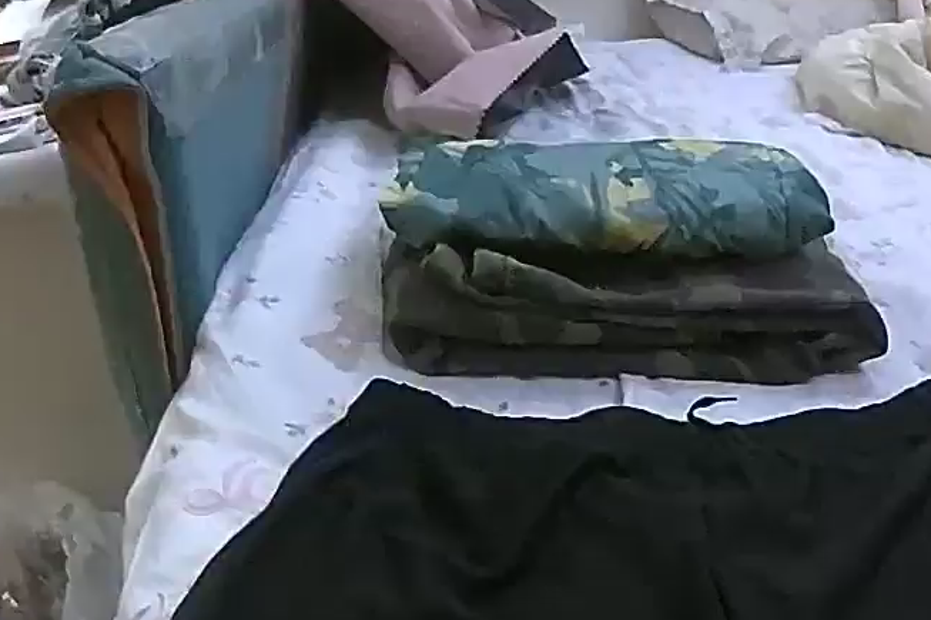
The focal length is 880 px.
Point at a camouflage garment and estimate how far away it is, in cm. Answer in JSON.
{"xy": [662, 201], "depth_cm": 55.3}
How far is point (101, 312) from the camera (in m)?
0.544
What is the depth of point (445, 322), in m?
0.540
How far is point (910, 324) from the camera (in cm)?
60.7
